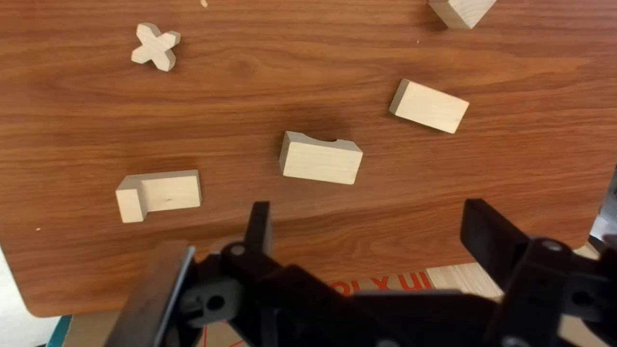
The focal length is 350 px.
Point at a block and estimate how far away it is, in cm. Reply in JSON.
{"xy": [422, 105], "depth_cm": 29.7}
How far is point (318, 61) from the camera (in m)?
0.29
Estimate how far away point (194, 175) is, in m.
0.30
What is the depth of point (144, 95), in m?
0.28
